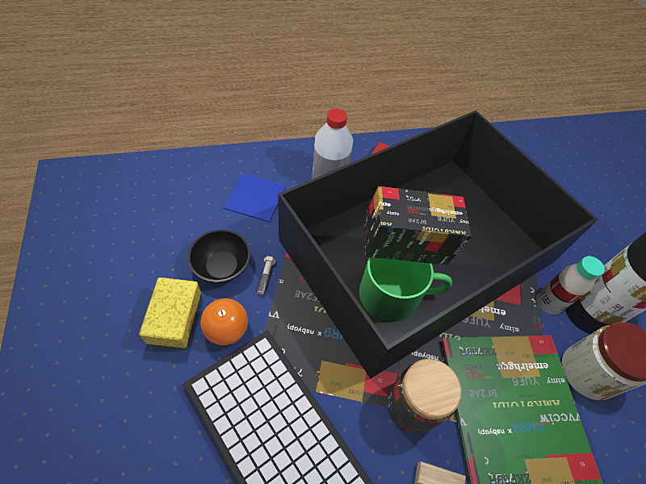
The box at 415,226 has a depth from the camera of 0.54 meters.
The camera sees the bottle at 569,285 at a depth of 0.61 meters.
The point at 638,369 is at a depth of 0.53 meters.
